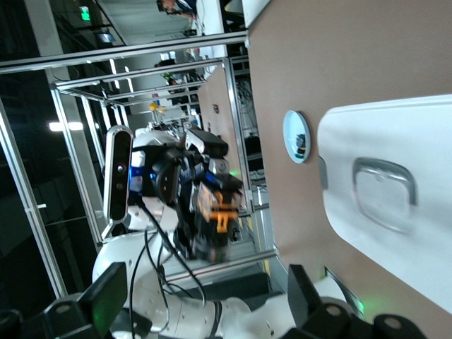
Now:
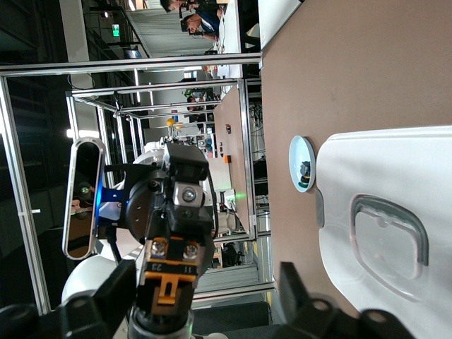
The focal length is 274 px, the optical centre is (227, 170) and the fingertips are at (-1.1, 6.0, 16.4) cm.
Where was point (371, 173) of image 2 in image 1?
[367, 139]
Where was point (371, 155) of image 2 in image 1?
[366, 124]
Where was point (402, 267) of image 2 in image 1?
[396, 210]
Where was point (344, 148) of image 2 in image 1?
[342, 120]
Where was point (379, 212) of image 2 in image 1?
[376, 169]
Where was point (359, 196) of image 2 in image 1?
[358, 159]
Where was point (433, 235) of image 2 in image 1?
[421, 182]
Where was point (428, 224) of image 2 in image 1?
[416, 173]
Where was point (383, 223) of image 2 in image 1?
[379, 178]
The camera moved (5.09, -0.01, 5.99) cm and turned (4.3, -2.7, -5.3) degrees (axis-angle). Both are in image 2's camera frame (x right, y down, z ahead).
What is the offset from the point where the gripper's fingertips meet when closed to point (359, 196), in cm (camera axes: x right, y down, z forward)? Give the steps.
Match in image 1: (358, 159)
Lens distortion: small
Corrected for the turn = (358, 159) rotated by (-4.3, 2.7, 5.3) degrees = (374, 193)
Shift in x = 374 − 359 = 15 px
Pixels from centre = 374 − 227 = 147 px
Depth = (focal length × move right − pixels from centre × move ahead) ÷ shift = (274 × 5.09 − 147 × 5.99) ÷ 15 = (1394.66 − 880.53) ÷ 15 = 514.13 ÷ 15 = 34.3 cm
Right of the camera = (x − centre x) × depth ÷ focal length = (359 − 227) × 34.3 ÷ 274 = 16.5 cm
Down from the camera = (y − centre y) × depth ÷ focal length = (196 − 170) × 34.3 ÷ 274 = 3.3 cm
From the fingertips = (right, down, depth) − fingertips = (16.5, 3.3, 34.3) − (-1.1, 6.0, 16.4) = (17.6, -2.7, 17.9) cm
Between the fingers? no
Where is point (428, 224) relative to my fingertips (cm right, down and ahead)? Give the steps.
Match in image 1: (416, 173)
Lens distortion: small
Corrected for the turn = (416, 173) rotated by (-4.3, 2.7, 5.3) degrees = (435, 213)
Shift in y = 213 − 224 = -11 px
Pixels from centre = 213 − 170 = 43 px
Depth = (focal length × move down − pixels from centre × move ahead) ÷ shift = (274 × (-0.01) − 43 × 5.99) ÷ (-11) = (-2.74 − 257.57) ÷ (-11) = -260.31 ÷ (-11) = 23.7 cm
Right of the camera ≈ 17.6 cm
Down from the camera ≈ 4.7 cm
From the fingertips = (right, down, depth) − fingertips = (17.6, 4.7, 23.7) − (-1.1, 6.0, 16.4) = (18.7, -1.3, 7.3) cm
Between the fingers? no
